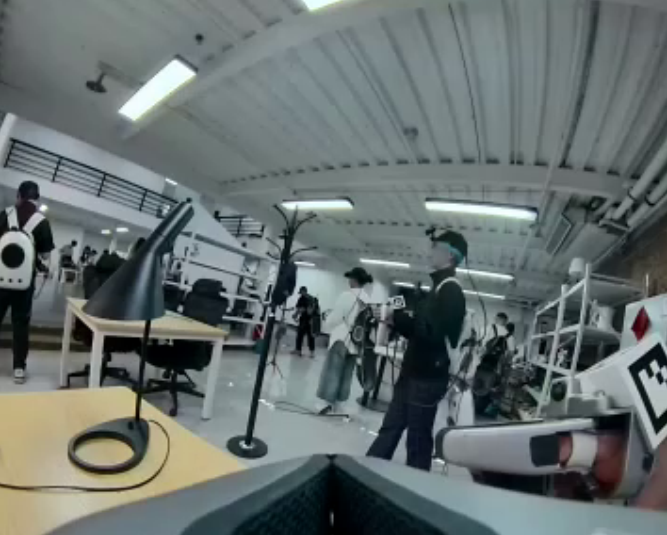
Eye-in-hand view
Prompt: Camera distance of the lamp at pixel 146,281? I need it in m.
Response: It's 0.44 meters away.

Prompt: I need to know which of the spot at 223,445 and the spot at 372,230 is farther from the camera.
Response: Looks like the spot at 372,230.

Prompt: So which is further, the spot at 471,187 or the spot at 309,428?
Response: The spot at 471,187.

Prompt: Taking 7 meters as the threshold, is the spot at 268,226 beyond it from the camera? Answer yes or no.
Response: no

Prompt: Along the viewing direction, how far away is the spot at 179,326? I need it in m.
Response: Approximately 1.87 meters.

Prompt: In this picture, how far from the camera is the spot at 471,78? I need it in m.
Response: The camera is 1.82 meters from the spot at 471,78.

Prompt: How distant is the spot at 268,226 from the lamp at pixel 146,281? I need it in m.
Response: It's about 4.84 meters.

